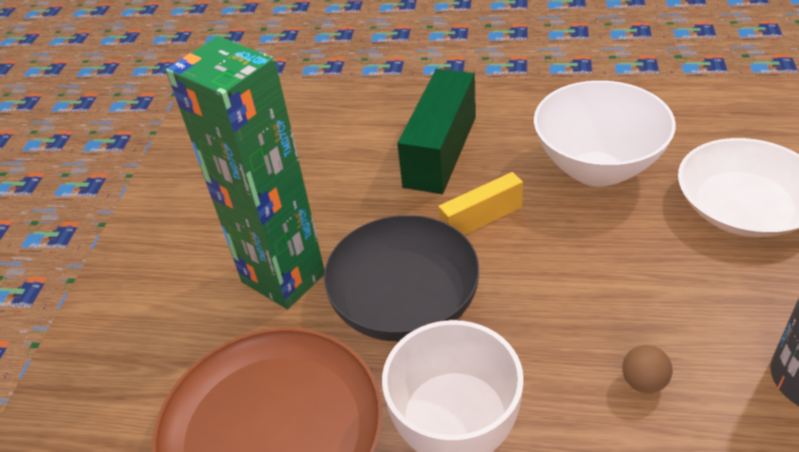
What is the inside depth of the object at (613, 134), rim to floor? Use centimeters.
6.6 centimetres
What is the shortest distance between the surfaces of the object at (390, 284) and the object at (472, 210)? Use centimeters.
0.7 centimetres
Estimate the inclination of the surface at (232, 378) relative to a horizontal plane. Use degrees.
2°
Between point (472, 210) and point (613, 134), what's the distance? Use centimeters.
20.4 centimetres
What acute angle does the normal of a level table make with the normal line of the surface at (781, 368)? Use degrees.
90°
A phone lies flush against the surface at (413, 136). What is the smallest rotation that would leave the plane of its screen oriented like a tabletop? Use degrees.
0°
